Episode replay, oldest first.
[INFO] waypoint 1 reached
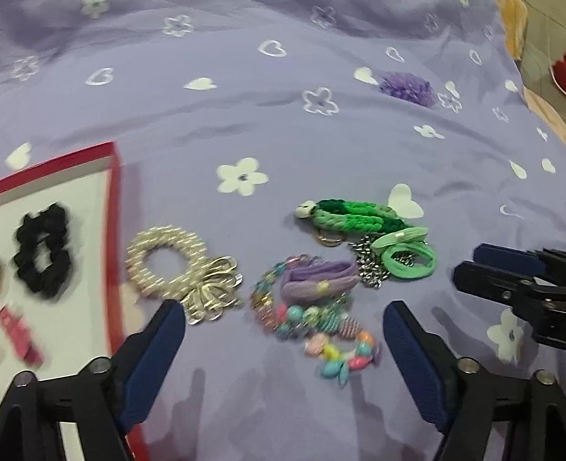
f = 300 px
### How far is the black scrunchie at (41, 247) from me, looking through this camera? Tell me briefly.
Looks like 18.8 centimetres.

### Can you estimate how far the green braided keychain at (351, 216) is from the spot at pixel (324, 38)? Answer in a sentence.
The distance is about 35.4 centimetres.

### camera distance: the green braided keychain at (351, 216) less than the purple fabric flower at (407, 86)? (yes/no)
Yes

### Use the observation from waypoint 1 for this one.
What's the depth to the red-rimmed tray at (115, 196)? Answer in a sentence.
Its depth is about 21.5 centimetres.

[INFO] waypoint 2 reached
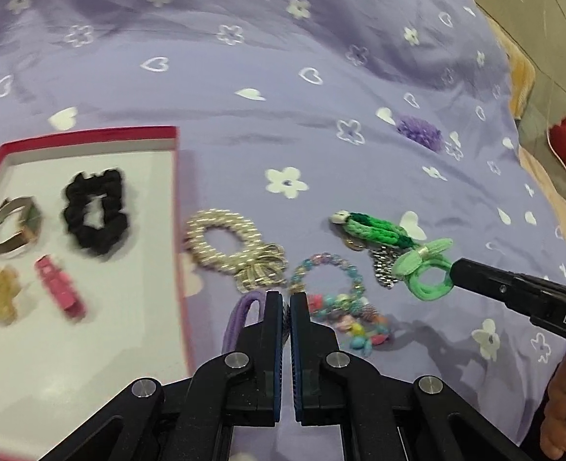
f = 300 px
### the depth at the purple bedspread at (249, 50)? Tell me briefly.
About 41.3 centimetres.

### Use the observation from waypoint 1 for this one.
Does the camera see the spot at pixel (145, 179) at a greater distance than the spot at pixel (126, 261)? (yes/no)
Yes

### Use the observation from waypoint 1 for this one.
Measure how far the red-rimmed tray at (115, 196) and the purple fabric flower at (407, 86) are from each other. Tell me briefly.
Around 36.7 centimetres, point to point.

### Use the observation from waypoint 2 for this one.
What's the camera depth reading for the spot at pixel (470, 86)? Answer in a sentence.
The camera is 57.8 centimetres from the spot at pixel (470, 86).

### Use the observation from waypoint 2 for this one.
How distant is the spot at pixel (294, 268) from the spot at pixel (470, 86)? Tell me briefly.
68.8 centimetres or so.

